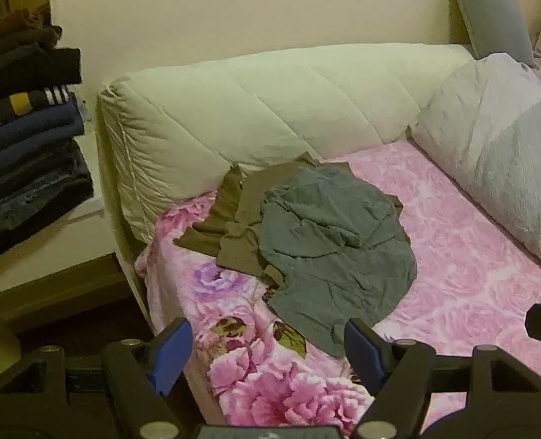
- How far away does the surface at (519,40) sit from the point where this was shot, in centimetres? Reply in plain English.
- About 109.8 cm from the camera.
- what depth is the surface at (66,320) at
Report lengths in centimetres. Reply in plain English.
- Its depth is about 118.5 cm.
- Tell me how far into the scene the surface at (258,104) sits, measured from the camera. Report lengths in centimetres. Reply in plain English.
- Roughly 83.2 cm.
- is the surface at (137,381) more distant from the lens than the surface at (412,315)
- no
